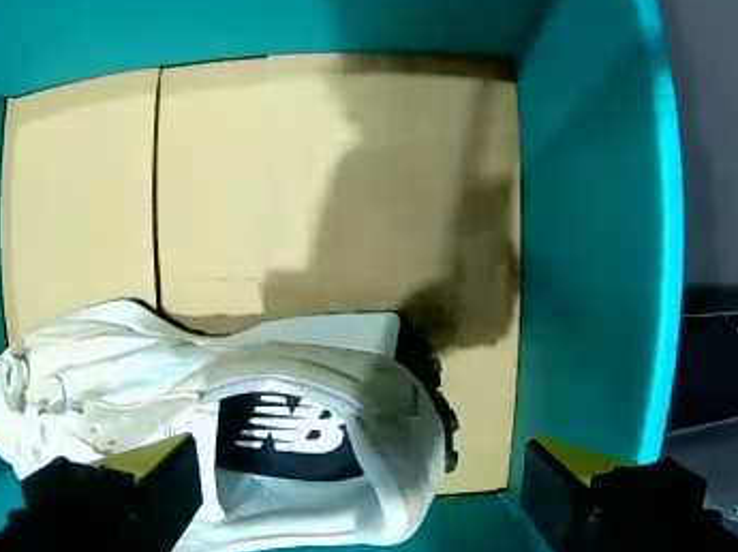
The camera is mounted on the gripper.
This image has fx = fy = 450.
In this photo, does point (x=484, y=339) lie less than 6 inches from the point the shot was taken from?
no
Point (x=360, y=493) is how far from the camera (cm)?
around 18.7 centimetres
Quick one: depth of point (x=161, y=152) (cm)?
around 24.6 centimetres
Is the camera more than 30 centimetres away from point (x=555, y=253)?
no
